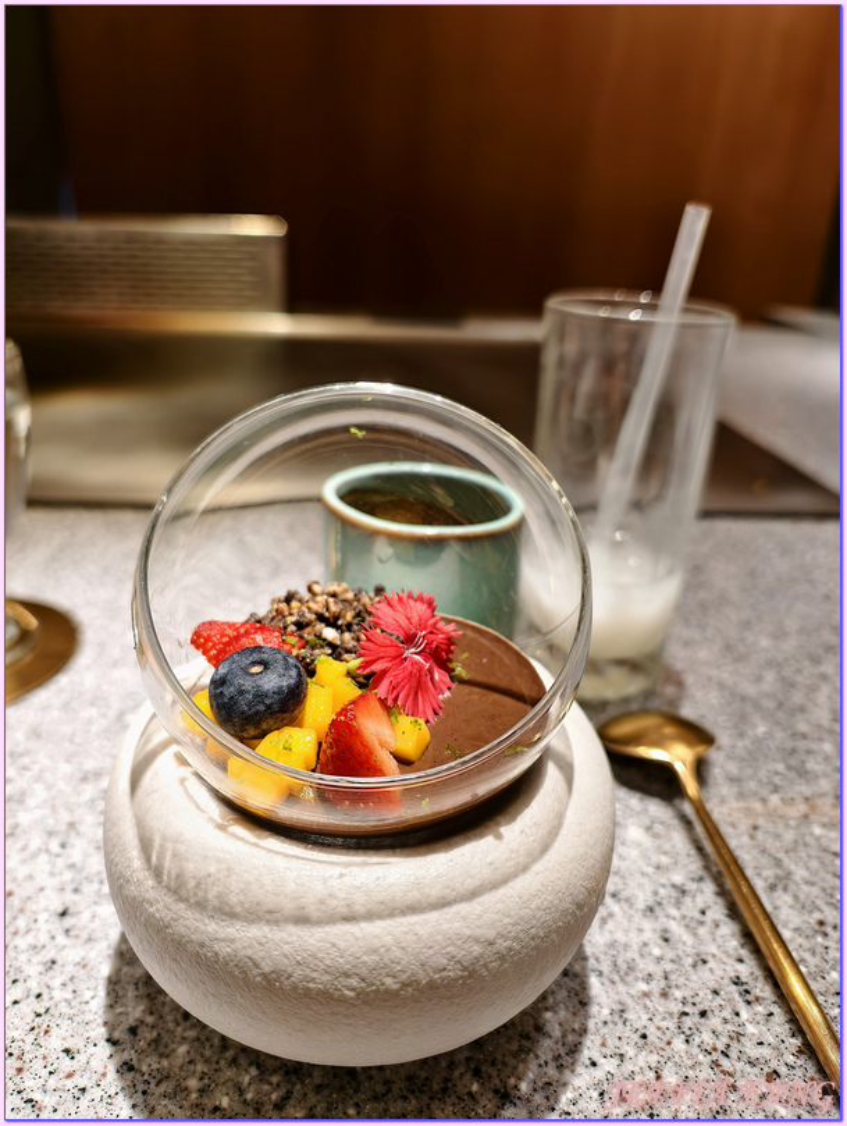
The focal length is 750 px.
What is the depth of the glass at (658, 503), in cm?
27.9
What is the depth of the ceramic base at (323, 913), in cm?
19.9
